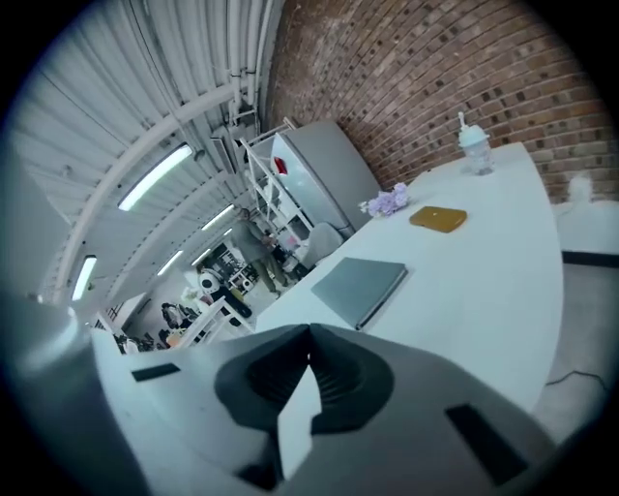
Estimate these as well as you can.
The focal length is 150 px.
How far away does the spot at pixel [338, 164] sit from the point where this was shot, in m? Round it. About 1.04 m.
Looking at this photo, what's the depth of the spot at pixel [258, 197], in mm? About 3046 mm.
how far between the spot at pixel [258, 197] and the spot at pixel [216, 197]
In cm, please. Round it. About 167 cm.
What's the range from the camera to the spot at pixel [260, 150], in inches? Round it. About 57 in.
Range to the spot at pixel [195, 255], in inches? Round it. About 170 in.
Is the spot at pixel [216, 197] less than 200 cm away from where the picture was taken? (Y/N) N.
